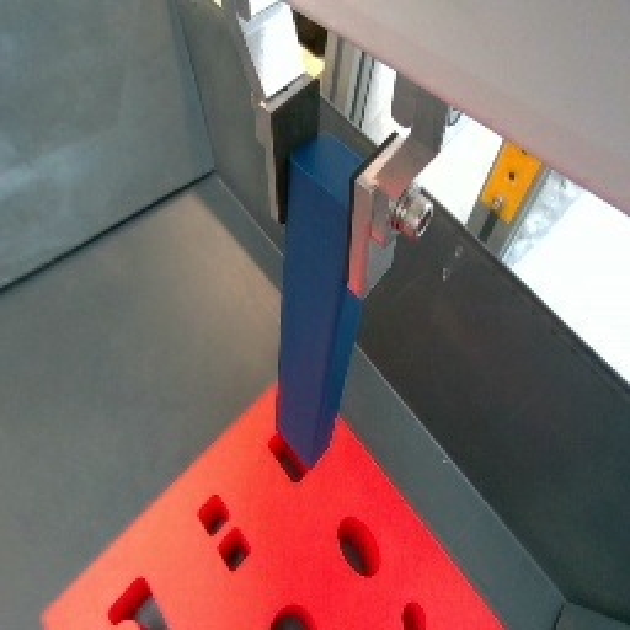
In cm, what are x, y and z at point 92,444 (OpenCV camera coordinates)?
(-19.7, 8.9, 34.7)

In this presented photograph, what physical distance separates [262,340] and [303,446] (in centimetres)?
19.2

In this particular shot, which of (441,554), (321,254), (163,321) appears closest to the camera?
(321,254)

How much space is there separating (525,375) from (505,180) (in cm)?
12.6

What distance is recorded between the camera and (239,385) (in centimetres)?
39.3

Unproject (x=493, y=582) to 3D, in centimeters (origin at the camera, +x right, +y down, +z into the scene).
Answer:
(16.5, 17.8, 33.8)

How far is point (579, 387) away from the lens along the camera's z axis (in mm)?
292

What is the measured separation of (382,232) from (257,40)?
0.060 metres

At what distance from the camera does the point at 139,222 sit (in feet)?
1.555

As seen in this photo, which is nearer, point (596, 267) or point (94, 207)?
point (596, 267)

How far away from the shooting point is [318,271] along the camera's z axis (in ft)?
0.509

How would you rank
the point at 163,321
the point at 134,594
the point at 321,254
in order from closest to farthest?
1. the point at 321,254
2. the point at 134,594
3. the point at 163,321

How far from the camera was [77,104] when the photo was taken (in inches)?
17.25

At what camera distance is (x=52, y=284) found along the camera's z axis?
0.418 metres

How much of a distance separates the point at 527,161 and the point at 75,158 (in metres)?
0.467

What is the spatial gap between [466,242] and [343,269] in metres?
0.222

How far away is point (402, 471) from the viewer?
0.374m

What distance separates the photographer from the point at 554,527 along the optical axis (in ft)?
1.085

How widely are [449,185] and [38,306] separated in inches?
17.87

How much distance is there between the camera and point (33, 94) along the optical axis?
415mm

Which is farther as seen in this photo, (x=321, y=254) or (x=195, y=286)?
(x=195, y=286)

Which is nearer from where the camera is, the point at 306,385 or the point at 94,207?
the point at 306,385

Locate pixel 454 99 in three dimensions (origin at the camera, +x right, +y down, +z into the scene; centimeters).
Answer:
(2.7, -3.0, 7.1)
